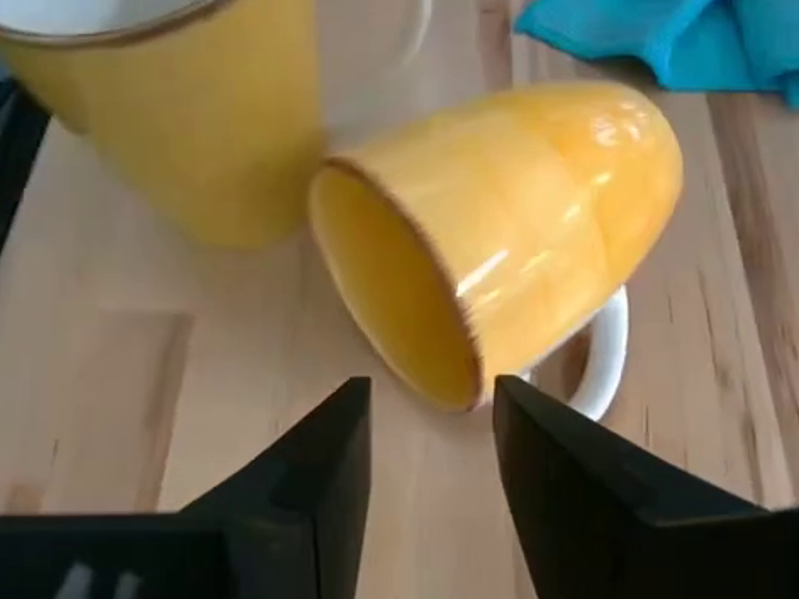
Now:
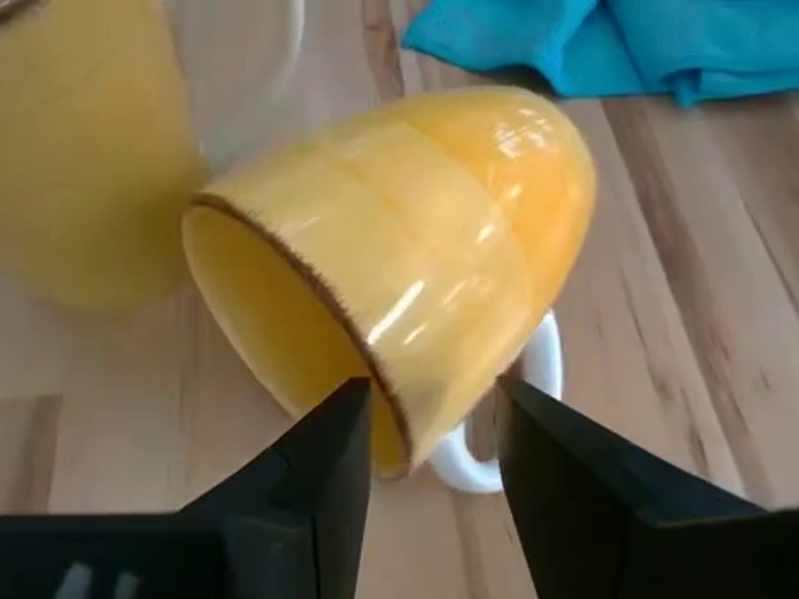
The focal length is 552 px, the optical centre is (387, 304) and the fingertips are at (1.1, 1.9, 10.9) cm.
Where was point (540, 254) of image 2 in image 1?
[617, 238]
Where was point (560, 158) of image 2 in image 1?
[651, 151]
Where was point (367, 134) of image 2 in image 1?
[478, 118]
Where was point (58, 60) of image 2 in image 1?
[236, 44]
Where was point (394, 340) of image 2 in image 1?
[478, 295]
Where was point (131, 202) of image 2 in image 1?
[264, 160]
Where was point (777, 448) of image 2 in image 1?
out of view
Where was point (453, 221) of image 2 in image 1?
[544, 200]
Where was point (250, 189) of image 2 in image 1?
[375, 156]
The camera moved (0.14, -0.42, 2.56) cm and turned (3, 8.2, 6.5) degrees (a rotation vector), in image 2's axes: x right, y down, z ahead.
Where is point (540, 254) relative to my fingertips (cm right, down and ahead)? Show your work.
Match in image 1: (617, 238)
Lens distortion: small, but there's too little parallax to triangulate reliably
Depth by eye ≈ 13.1 cm
Right of the camera = (x − centre x) × depth ÷ focal length = (540 − 387) × 13.1 ÷ 552 = 3.6 cm
Down from the camera = (y − centre y) × depth ÷ focal length = (254 − 304) × 13.1 ÷ 552 = -1.2 cm
Offset = (right, down, depth) − fingertips = (3.6, -1.2, 13.1) − (1.1, 1.9, 10.9) = (2.5, -3.1, 2.2) cm
Would the fingertips close on that exact spot? no
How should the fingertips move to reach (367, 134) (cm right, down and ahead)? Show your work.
Match in image 1: (478, 118)
Lens distortion: small
Corrected for the turn = (478, 118) rotated by (-3, -8.2, -6.5) degrees = (378, 147)
Parallax in y = 147 − 134 = 13 px
Pixels from centre = 147 − 304 = -157 px
Depth = (focal length × move down − pixels from centre × move ahead) ÷ parallax = (552 × (-0.42) − (-157) × 2.56) ÷ 13 = (-231.84 − (-401.92)) ÷ 13 = 170.08 ÷ 13 = 13.1 cm
Right of the camera = (x − centre x) × depth ÷ focal length = (367 − 387) × 13.1 ÷ 552 = -0.5 cm
Down from the camera = (y − centre y) × depth ÷ focal length = (134 − 304) × 13.1 ÷ 552 = -4.0 cm
Offset = (right, down, depth) − fingertips = (-0.5, -4.0, 13.1) − (1.1, 1.9, 10.9) = (-1.6, -5.9, 2.2) cm
Would the fingertips close on that exact spot? no
